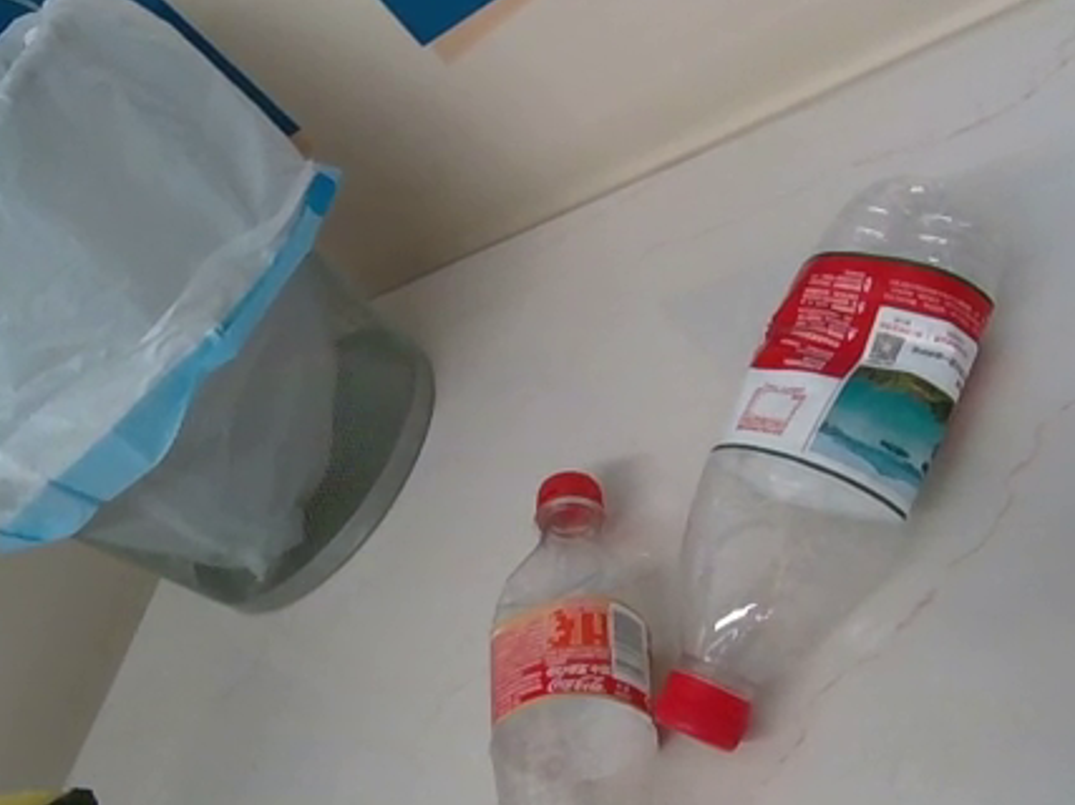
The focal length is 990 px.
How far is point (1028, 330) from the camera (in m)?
0.368
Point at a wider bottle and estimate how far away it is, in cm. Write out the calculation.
Position in the image: (819, 461)
Edges: (709, 741), (931, 185)
Apparent span = sqrt((931 - 709)^2 + (741 - 185)^2) = 599 px
True span ≈ 22.3 cm
Distance from the camera = focal length * true span / apparent span = 990 * 22.3 / 599 = 36.9 cm
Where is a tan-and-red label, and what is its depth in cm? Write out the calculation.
Position in the image: (585, 645)
Edges: (491, 663), (647, 652)
Apparent span = sqrt((647 - 491)^2 + (663 - 652)^2) = 156 px
True span ≈ 5.8 cm
Distance from the camera = focal length * true span / apparent span = 990 * 5.8 / 156 = 36.8 cm
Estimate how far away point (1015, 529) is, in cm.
33.0
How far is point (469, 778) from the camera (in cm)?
43.0
